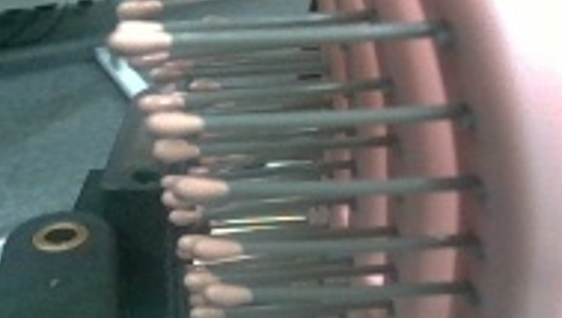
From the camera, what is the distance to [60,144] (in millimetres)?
1549

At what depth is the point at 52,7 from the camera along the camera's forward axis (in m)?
2.112

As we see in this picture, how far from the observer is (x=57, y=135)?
1.575 meters

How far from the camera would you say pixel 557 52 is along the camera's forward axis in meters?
0.050

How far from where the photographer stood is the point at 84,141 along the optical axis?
5.174 feet

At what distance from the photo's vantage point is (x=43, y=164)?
1480mm

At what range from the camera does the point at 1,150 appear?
1499mm

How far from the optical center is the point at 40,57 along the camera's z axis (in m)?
1.848
